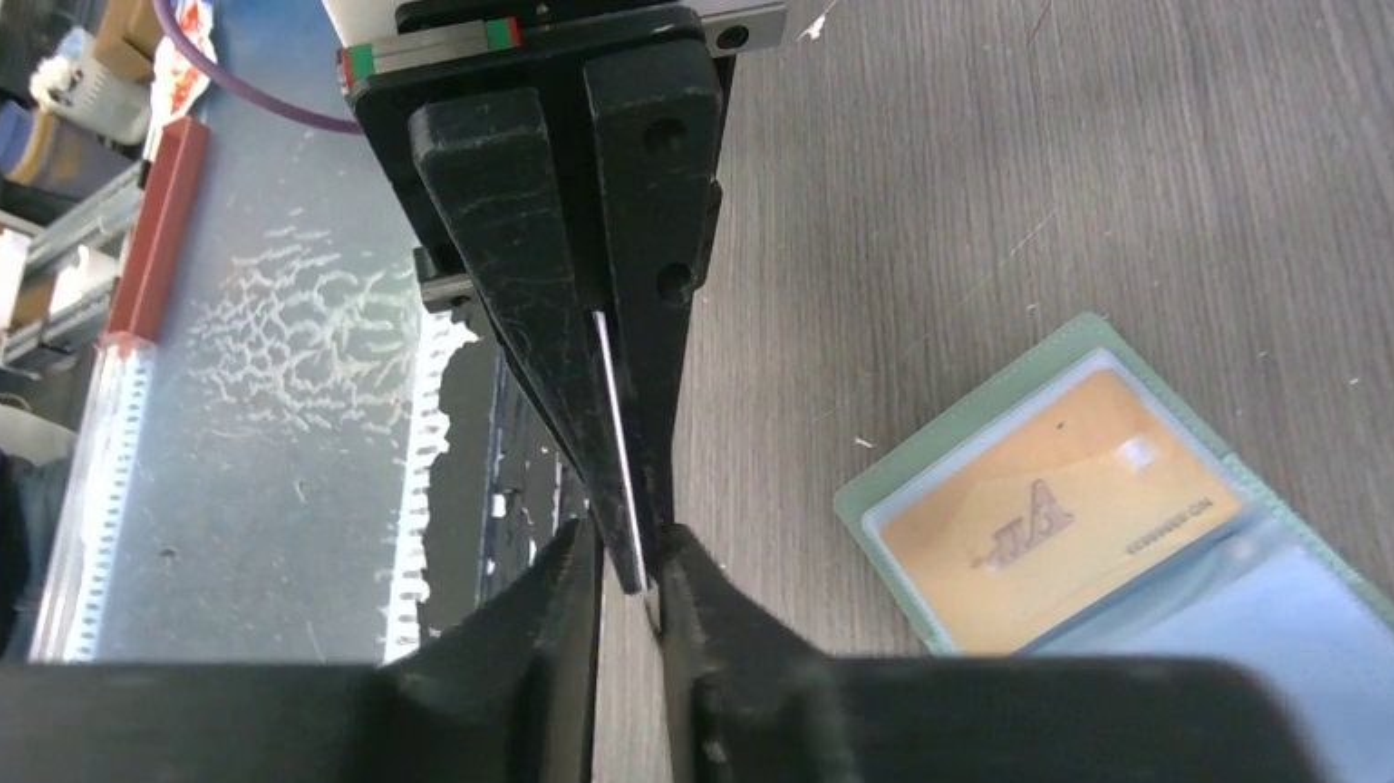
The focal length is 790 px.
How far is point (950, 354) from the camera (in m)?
0.275
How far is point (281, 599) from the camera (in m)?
0.463
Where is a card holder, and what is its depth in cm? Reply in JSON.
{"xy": [1253, 599], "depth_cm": 20.3}
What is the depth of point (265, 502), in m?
0.498
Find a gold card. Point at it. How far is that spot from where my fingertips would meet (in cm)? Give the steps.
Where the fingertips would meet: pixel (621, 540), depth ≈ 14.9 cm
Gold card: pixel (1086, 497), depth ≈ 23.0 cm
Ahead = object depth - fingertip depth = 23.0 - 14.9 = 8.1 cm
Right of the fingertips ≈ 13.6 cm
Down from the fingertips ≈ -0.2 cm
Straight-line distance = sqrt(ahead^2 + right^2 + down^2) = sqrt(8.1^2 + 13.6^2 + (-0.2)^2) = 15.8 cm
